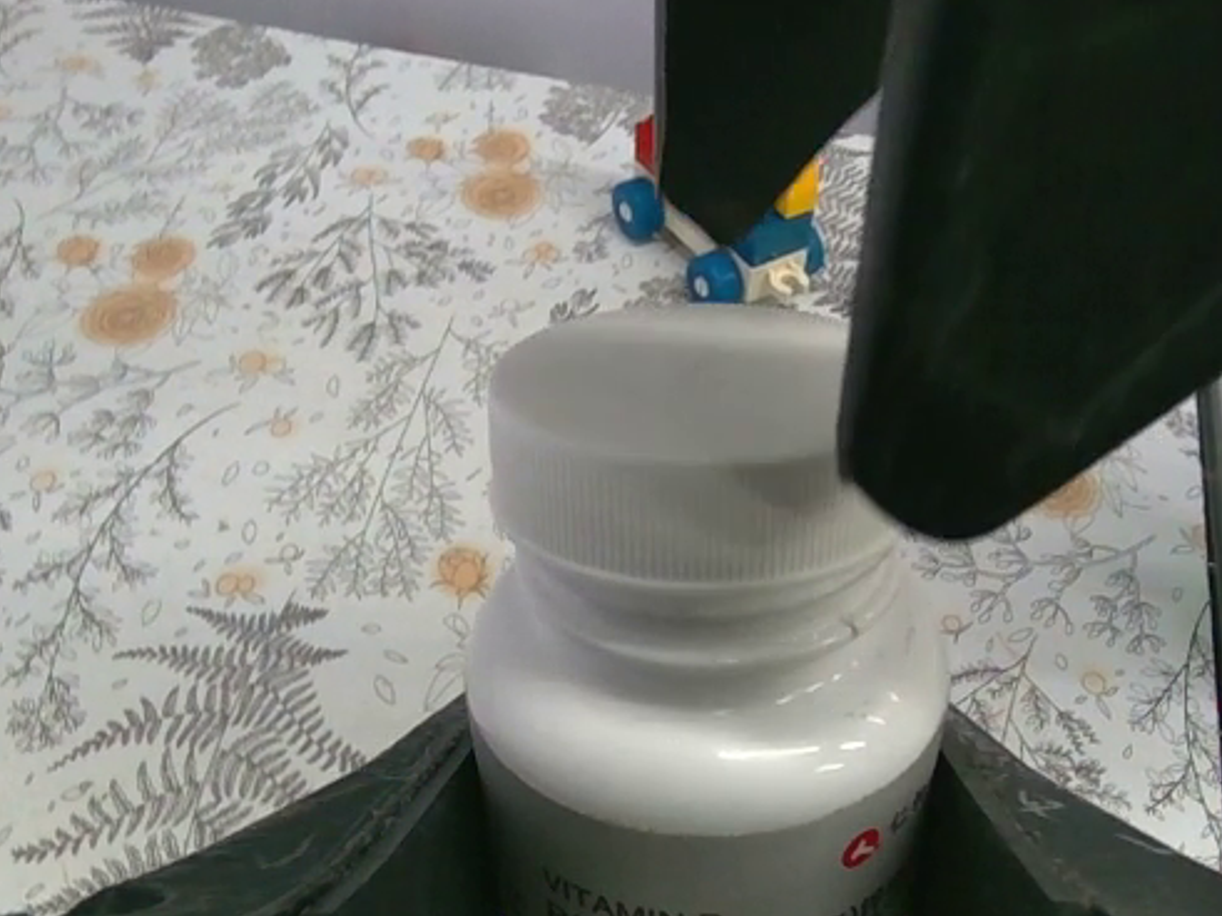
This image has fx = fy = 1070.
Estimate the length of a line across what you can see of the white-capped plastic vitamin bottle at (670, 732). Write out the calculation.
True size ≈ 4.6 cm
Edges: (481, 764), (947, 686)
Size in the image = √((947 − 481)² + (764 − 686)²) = 472 px
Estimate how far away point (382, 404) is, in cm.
44.6
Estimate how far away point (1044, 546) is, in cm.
42.6
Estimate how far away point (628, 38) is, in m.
0.611
